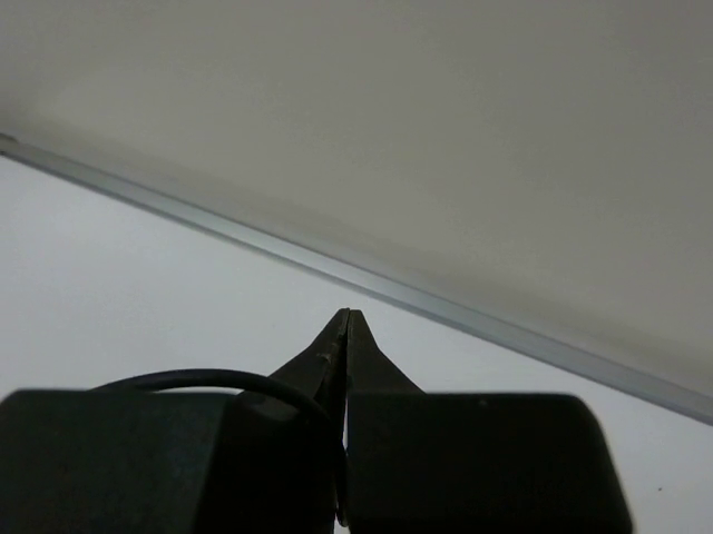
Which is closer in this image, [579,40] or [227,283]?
[579,40]

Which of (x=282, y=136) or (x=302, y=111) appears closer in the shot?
(x=302, y=111)

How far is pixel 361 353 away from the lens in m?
0.103

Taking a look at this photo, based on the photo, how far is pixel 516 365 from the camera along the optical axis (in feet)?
1.402

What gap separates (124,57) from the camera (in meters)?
0.373

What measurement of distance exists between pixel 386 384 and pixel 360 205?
0.341 m

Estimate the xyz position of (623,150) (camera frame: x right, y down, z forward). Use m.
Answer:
(0.165, -0.073, 0.278)

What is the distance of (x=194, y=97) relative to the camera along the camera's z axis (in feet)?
1.254

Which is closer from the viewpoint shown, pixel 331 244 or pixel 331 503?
pixel 331 503

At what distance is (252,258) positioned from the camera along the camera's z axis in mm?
471

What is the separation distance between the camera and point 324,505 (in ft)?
0.234

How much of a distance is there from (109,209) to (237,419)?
1.772 ft

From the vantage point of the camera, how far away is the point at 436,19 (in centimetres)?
25.7

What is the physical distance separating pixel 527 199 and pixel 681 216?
4.02 inches

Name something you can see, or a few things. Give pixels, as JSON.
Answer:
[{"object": "cord", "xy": [189, 379]}]

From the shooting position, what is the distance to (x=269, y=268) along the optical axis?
0.466 m

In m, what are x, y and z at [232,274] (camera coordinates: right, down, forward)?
(-0.140, 0.011, 0.458)

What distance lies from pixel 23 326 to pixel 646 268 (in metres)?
0.547
